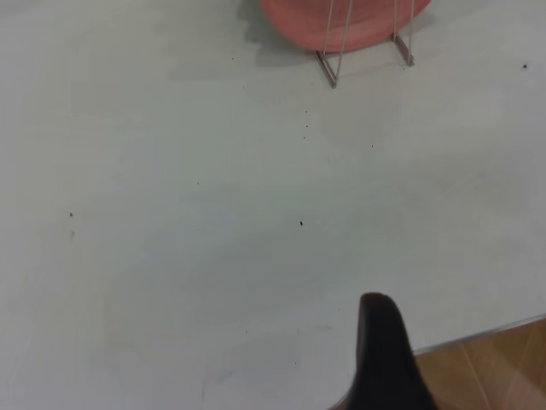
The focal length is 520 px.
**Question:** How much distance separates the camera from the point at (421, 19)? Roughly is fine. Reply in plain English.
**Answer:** It's roughly 58 cm from the lens.

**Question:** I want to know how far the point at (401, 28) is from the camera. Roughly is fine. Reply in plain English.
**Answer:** Depth: 56 cm.

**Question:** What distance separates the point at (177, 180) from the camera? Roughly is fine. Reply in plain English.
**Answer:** Its depth is about 50 cm.

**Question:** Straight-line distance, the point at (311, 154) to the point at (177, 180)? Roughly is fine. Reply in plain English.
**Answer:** That's roughly 13 cm.

